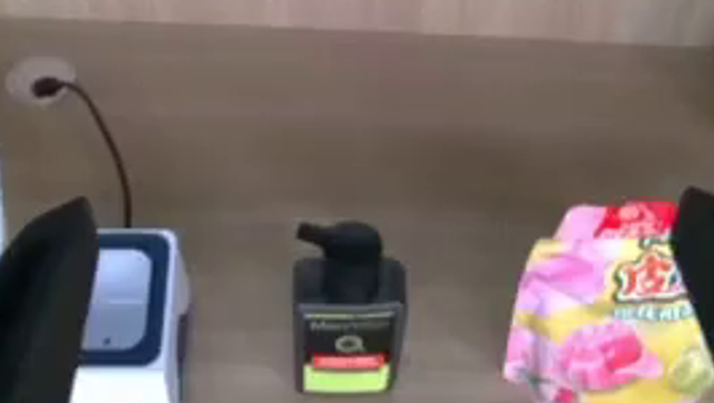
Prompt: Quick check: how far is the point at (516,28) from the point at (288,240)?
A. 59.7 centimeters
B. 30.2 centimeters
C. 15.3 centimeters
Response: B

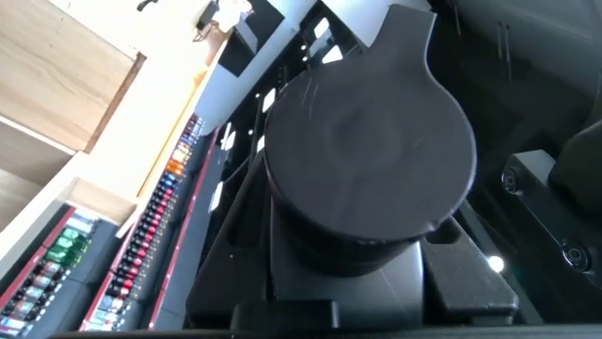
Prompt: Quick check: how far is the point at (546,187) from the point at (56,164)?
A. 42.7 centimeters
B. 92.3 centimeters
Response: B

